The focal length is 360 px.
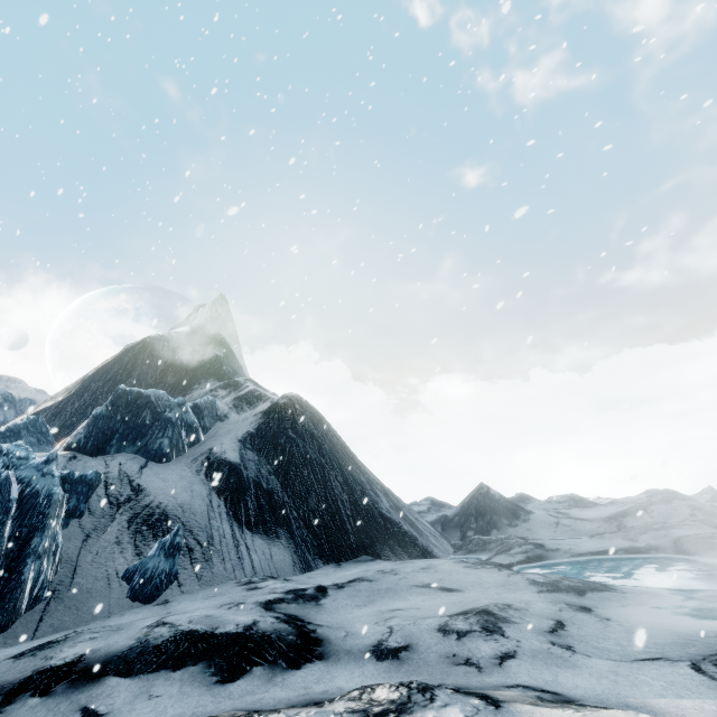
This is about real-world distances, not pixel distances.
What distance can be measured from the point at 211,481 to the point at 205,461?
1586 millimetres

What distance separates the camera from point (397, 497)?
23.8 meters

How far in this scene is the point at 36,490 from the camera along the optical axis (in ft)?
38.5

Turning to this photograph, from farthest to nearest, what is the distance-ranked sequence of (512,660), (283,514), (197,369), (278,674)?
1. (197,369)
2. (283,514)
3. (278,674)
4. (512,660)

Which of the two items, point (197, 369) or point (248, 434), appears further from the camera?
point (197, 369)

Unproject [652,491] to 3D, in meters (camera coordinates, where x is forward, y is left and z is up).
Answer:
(79.81, -65.47, -29.56)

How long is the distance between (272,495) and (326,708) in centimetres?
1435

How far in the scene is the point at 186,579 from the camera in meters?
11.6

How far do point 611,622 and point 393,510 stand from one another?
48.4 feet

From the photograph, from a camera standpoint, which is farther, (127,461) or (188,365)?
(188,365)

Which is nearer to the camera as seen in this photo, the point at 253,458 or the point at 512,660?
the point at 512,660

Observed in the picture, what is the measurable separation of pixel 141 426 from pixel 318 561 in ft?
39.4

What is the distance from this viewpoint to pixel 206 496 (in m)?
15.9

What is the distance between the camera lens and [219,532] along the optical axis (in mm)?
14031

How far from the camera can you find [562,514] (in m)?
26.1

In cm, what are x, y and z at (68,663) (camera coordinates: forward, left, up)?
(571, 462, -487)

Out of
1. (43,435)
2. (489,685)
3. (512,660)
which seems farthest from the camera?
(43,435)

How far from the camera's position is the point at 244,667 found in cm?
550

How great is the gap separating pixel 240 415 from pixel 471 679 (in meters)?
23.8

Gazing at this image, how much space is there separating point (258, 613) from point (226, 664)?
2074 millimetres

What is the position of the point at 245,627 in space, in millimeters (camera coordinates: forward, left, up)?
(6465, 2030, -4859)

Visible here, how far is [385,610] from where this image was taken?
28.1 ft

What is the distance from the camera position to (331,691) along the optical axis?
4.85 metres
